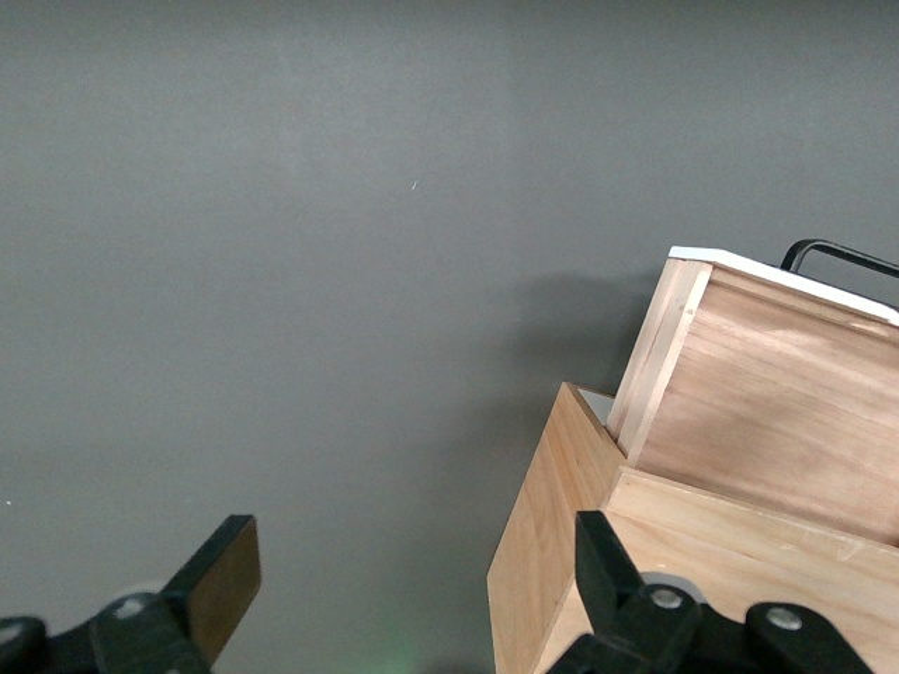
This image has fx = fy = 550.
Report the distance the black handle seen at (804, 246) lies ahead of the fingertips along the gripper's heading. Answer: 10.1 inches
Where does the black handle seen at (804, 246) sit laterally compared with the fingertips? Answer: right: 10.8 inches
